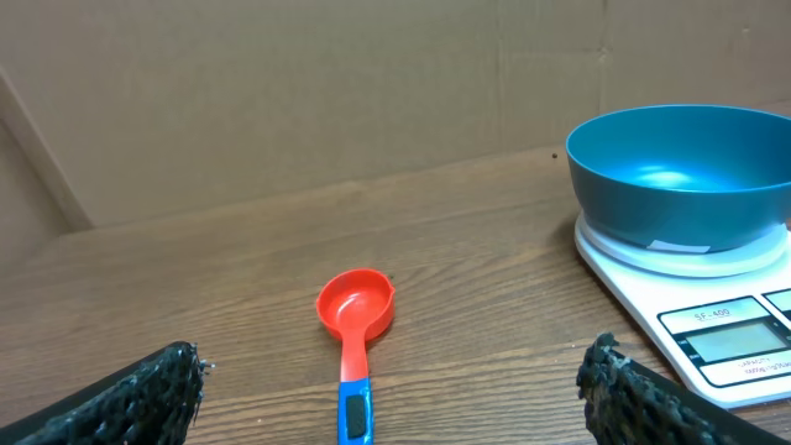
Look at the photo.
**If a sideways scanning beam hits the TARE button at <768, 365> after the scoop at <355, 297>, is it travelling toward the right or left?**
Right.

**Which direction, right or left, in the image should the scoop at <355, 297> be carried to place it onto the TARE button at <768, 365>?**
Right.

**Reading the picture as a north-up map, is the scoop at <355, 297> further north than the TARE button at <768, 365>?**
Yes.

